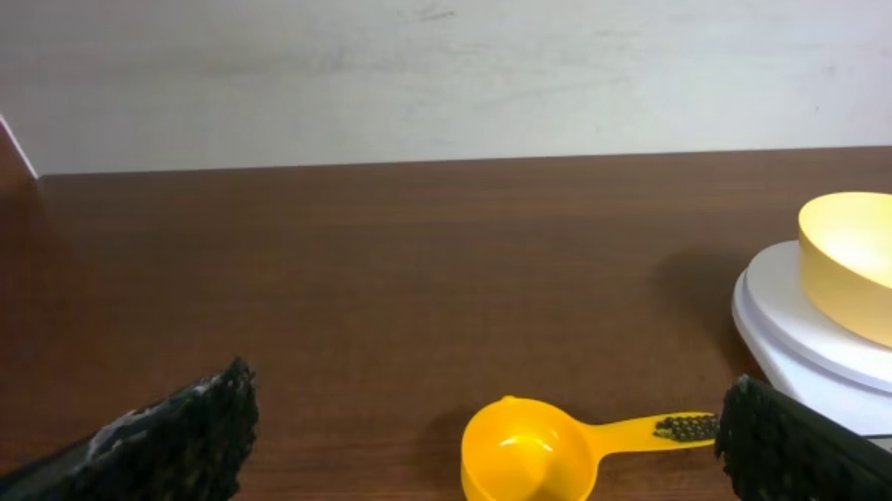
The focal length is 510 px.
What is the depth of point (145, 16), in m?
0.533
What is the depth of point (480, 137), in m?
0.614
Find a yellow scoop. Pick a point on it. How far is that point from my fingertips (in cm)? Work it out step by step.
Where the fingertips would meet: at (492, 401), depth ≈ 9.5 cm
Yellow scoop: at (535, 452), depth ≈ 26.0 cm
Forward = object depth - fingertip depth = 26.0 - 9.5 = 16.5 cm
Right of the fingertips ≈ 2.1 cm
Down from the fingertips ≈ 8.5 cm
Total distance = √(forward² + right² + down²) = √(16.5² + 2.1² + 8.5²) = 18.7 cm
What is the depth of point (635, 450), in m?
0.250
